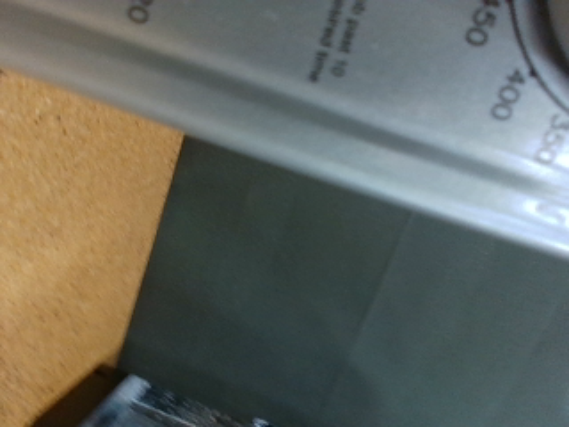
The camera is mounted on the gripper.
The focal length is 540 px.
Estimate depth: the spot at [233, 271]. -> About 0.457 m.
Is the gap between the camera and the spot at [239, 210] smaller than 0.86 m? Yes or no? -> Yes.
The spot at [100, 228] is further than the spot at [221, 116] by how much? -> About 0.286 m.
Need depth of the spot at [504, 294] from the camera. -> About 0.413 m.
